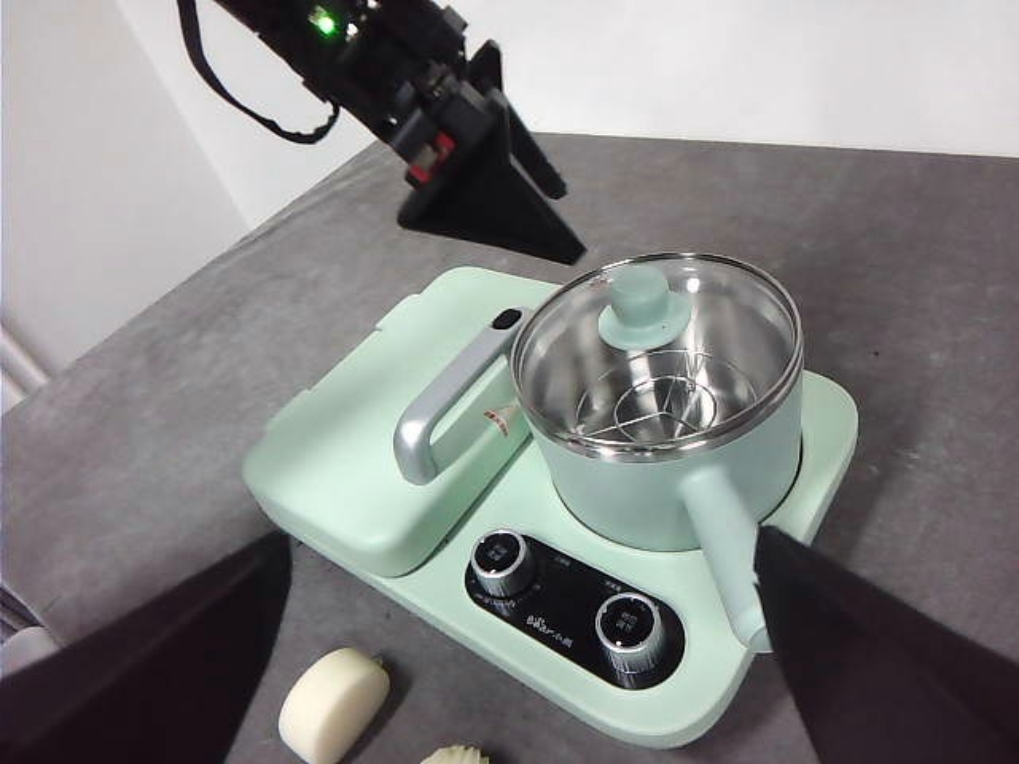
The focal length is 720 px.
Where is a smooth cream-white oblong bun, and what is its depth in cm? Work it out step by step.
Location: (330, 704)
Edge pixels: (298, 679), (364, 729)
Size in pixels = √((364 − 298)² + (729 − 679)²) = 83 px
Actual size ≈ 4.9 cm
Distance from the camera = focal length × actual size ÷ size in pixels = 720 × 4.9 ÷ 83 = 42.5 cm
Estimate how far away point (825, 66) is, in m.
0.71
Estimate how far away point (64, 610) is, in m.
0.56
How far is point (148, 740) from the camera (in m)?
0.08
